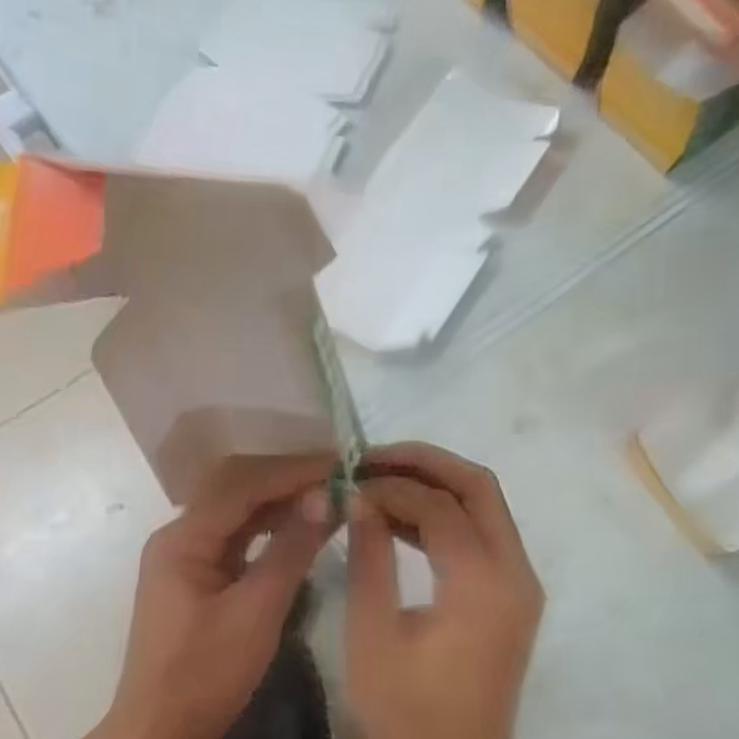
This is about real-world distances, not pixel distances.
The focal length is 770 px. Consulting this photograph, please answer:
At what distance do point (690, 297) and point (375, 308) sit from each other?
0.283 metres

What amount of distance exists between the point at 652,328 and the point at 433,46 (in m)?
0.363

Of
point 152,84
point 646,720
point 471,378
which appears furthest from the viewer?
point 152,84

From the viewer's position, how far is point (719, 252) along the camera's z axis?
2.333 feet

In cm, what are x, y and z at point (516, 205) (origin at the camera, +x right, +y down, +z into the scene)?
(13.6, -15.2, 71.2)

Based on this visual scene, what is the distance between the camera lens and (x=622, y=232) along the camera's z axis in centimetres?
72.1

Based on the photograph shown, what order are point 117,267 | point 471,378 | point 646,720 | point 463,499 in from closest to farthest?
point 463,499, point 117,267, point 646,720, point 471,378

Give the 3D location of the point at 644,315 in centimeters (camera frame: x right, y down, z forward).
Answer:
(24.1, -4.7, 67.4)

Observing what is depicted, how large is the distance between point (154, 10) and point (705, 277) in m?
0.631

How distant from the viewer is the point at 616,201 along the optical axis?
0.736 meters

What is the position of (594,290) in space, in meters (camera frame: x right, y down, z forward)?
(0.203, -0.072, 0.696)

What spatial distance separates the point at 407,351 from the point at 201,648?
40.2cm

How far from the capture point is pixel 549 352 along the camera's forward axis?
665 mm

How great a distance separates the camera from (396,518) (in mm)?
307

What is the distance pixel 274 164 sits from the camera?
2.457ft

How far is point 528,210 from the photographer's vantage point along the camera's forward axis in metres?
0.715

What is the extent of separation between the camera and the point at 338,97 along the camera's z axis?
30.41 inches

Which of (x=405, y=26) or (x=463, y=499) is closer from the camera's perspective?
(x=463, y=499)

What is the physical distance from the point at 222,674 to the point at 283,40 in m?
0.678

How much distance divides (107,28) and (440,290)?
0.478 m

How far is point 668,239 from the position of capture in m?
0.725

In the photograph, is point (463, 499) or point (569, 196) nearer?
point (463, 499)
